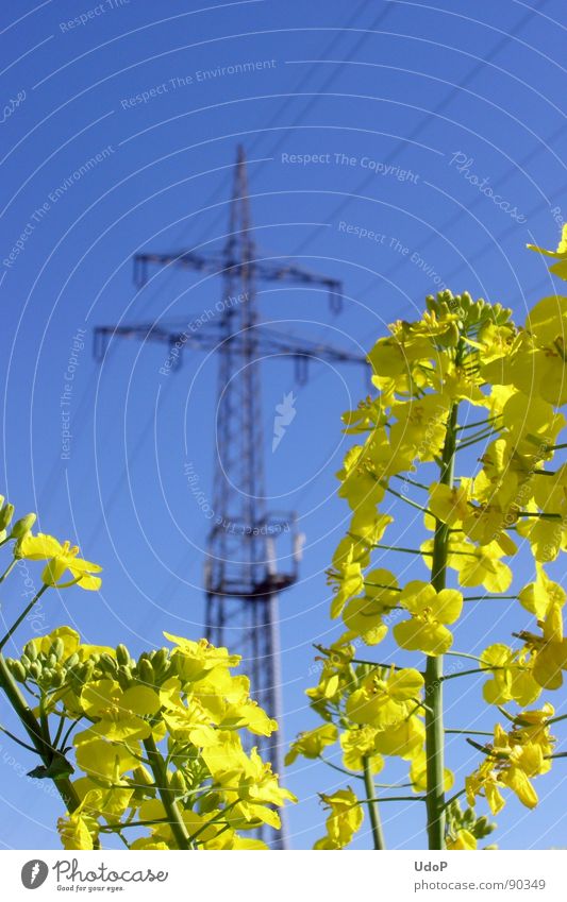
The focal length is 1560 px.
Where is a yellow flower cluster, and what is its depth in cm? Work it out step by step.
Location: (136, 733)
Opposite edges: (28, 644), (277, 827)
Span in the image = sqrt((277 - 28)^2 + (827 - 644)^2) = 309 px
Real span ≈ 9.1 cm
Depth = focal length * real span / span in the image = 1560 * 9.1 / 309 = 45.9 cm
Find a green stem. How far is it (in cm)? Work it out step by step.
Location: (437, 663)
Opposite edges: (433, 846), (454, 404)
Span in the image = sqrt((454 - 433)^2 + (846 - 404)^2) = 442 px
Real span ≈ 13.1 cm
Depth = focal length * real span / span in the image = 1560 * 13.1 / 442 = 46.2 cm
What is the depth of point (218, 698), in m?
0.460
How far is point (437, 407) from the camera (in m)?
0.489
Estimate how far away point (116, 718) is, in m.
0.441
